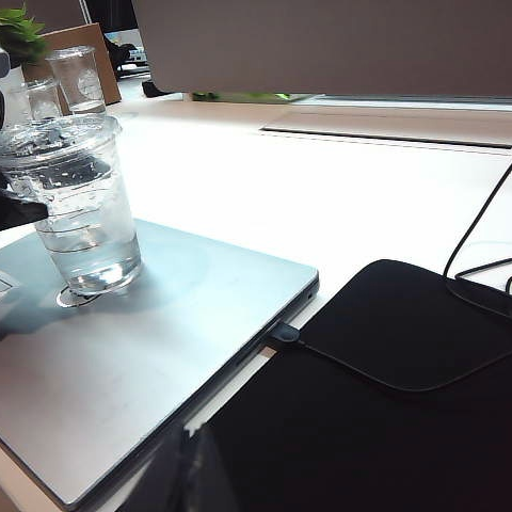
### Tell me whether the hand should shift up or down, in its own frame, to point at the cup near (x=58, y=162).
In the gripper's frame, pointing straight at the cup near (x=58, y=162) requires the gripper to move down.

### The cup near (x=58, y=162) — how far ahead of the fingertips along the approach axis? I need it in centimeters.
Around 23.4 cm forward.

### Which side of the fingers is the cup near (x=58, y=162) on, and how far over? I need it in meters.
My estimate is 0.113 m left.

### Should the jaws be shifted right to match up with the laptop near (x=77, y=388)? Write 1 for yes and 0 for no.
0

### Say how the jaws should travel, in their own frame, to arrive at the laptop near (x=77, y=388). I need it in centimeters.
Go 9.4 cm left, 14.7 cm down and 14.9 cm forward.

